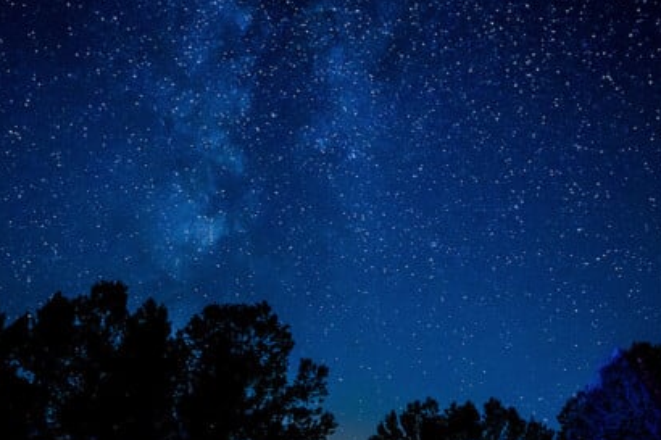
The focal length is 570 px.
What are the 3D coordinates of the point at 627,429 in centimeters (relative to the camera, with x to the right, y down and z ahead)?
(1150, 829, 2142)

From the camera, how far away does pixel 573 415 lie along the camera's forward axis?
78.2 ft

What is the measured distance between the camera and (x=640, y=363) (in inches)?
898

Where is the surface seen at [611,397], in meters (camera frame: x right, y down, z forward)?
(11.34, 7.35, 22.43)

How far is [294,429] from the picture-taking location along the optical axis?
1228 inches

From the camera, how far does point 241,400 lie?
29.7 meters

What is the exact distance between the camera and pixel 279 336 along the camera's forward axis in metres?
31.7

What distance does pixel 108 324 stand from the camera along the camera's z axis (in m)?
27.1

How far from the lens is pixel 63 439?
1992 centimetres

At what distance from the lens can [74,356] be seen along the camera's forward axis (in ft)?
85.3

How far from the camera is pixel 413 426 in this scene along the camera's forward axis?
129 feet

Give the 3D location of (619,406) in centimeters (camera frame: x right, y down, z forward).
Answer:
(1145, 759, 2198)
